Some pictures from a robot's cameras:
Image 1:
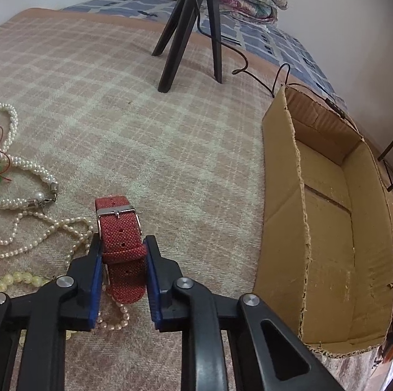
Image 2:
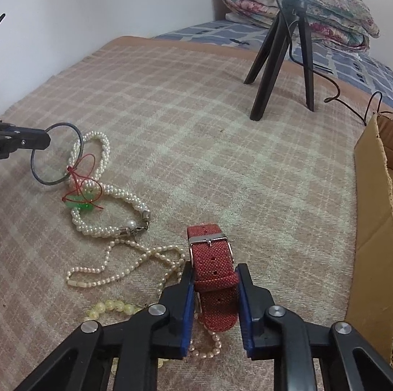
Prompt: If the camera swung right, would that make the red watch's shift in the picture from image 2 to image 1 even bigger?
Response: yes

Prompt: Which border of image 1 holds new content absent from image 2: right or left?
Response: right

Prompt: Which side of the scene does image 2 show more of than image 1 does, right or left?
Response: left

